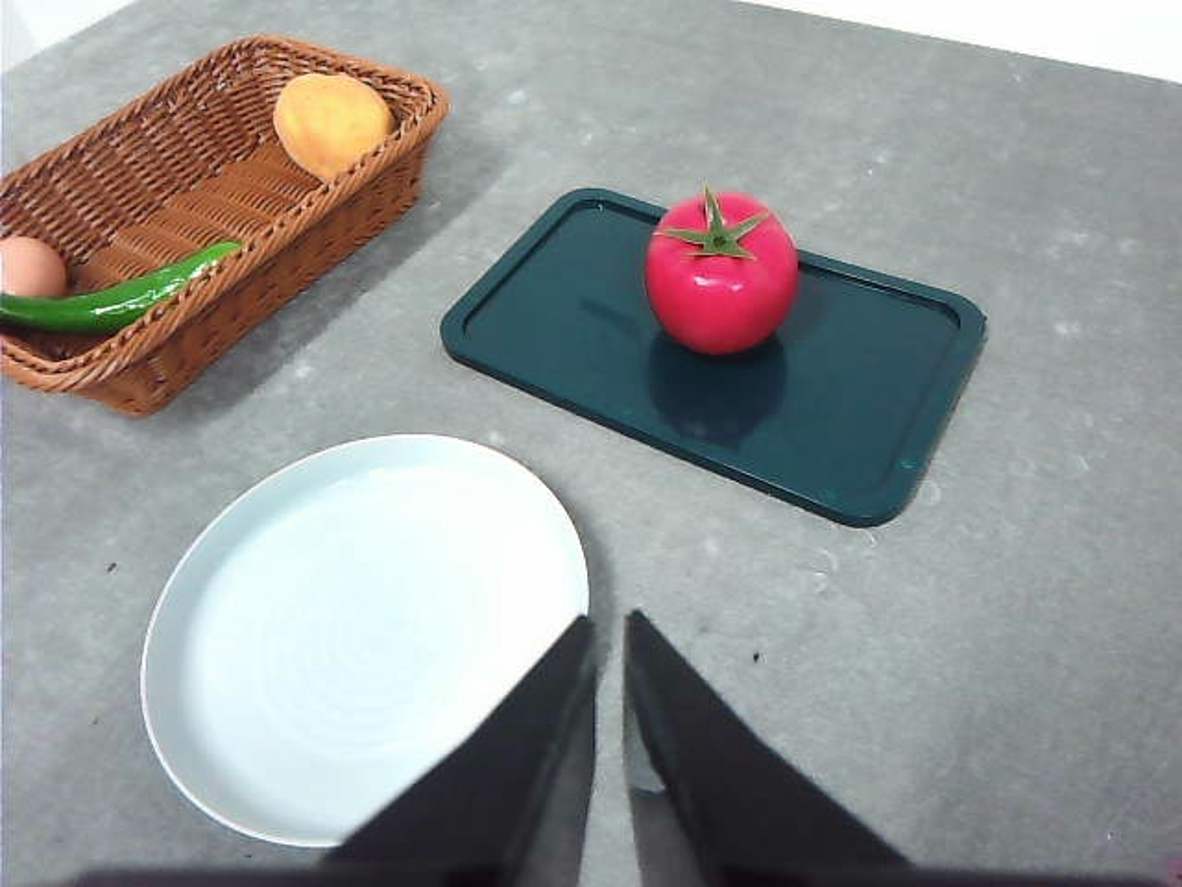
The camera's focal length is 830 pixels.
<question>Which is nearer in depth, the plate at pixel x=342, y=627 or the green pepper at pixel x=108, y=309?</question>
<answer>The plate is closest.</answer>
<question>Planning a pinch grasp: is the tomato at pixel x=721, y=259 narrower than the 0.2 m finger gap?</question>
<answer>Yes</answer>
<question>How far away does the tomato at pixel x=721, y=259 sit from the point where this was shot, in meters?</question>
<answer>It's roughly 0.401 m from the lens.</answer>
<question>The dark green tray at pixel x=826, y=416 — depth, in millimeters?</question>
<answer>I'd estimate 414 mm.</answer>
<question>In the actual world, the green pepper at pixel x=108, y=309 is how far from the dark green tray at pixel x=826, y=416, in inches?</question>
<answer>They're about 15.1 in apart.</answer>
